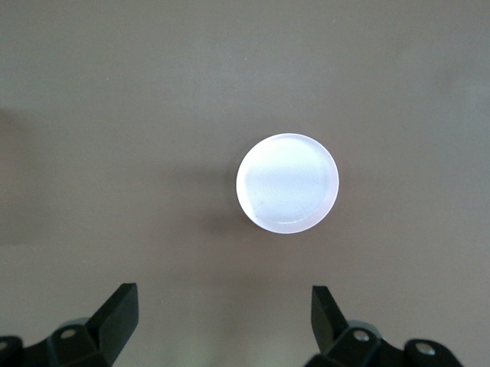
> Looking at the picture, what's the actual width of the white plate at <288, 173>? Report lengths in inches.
It's about 7.2 in across.
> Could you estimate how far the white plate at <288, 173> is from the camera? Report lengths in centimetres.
I'd say 54.4 cm.
